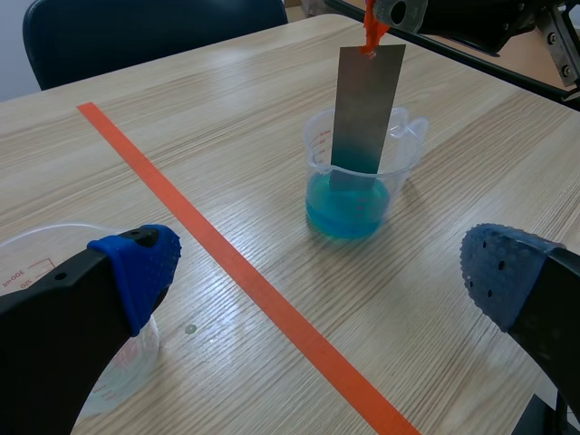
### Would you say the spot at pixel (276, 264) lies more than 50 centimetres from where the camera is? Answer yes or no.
no

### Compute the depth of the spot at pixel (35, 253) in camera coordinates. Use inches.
Maybe 8.2 inches.

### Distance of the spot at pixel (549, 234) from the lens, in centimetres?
Estimated at 34.3 centimetres.

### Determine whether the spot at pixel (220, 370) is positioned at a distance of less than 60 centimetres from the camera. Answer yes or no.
yes

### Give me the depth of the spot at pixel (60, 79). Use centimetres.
It's roughly 49.5 centimetres from the lens.

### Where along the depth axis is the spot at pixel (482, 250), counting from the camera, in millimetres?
Depth: 101 millimetres.

